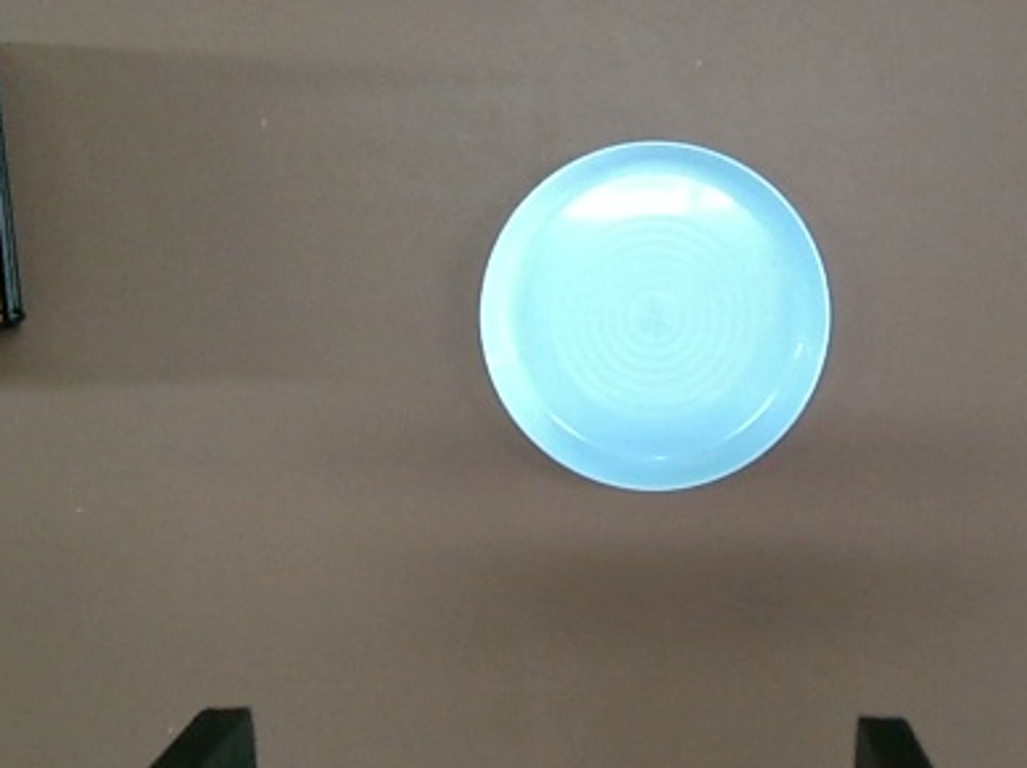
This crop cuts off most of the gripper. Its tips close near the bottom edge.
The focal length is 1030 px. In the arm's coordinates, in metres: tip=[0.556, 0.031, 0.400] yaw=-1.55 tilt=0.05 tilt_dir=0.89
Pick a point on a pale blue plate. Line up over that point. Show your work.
Pale blue plate: pixel (658, 299)
Where the gripper would land: (635, 420)
Offset right in the picture ~ 0.013 m
Offset up in the picture ~ 0.066 m
Picture right, in the arm's axes = (cos(yaw), sin(yaw)) = (cos(-1.55), sin(-1.55)) = (0.021, -1.000)
Picture up, in the arm's axes = (-sin(yaw), cos(yaw)) = (1.000, 0.021)
Move = offset right * picture right + offset up * picture up = 0.013 * (0.021, -1.000) + 0.066 * (1.000, 0.021) = (0.066, -0.012) m
Goal = tip + move = (0.556, 0.031) + (0.066, -0.012) = (0.622, 0.019) m
Distance to move = sqrt(0.066**2 + (-0.012)**2) = 0.067 m
Lined up to begin with (within 0.02 m)? 0.067 >= 0.02, so no
